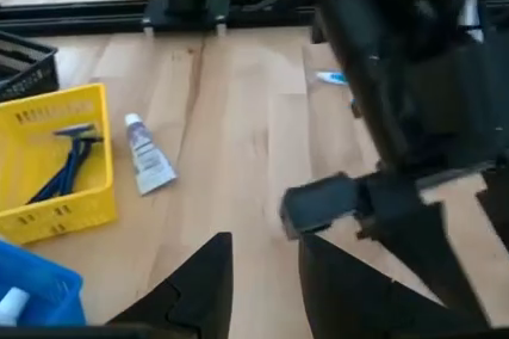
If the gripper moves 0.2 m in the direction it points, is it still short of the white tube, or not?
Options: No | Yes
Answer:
Yes
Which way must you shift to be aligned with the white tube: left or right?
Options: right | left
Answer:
left
